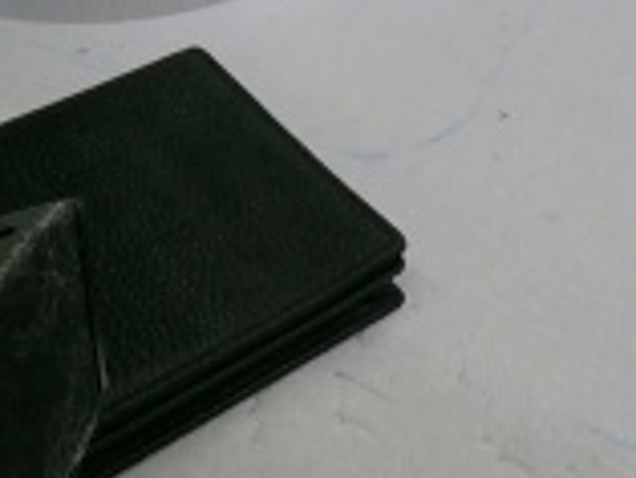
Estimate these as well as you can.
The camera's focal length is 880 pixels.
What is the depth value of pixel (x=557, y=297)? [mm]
The camera is 203mm from pixel (x=557, y=297).

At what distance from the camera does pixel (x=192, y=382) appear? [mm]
I'd estimate 170mm.

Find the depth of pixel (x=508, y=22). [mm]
281mm from the camera.

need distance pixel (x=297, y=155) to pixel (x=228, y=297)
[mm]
About 43mm apart.

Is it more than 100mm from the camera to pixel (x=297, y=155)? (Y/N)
Y

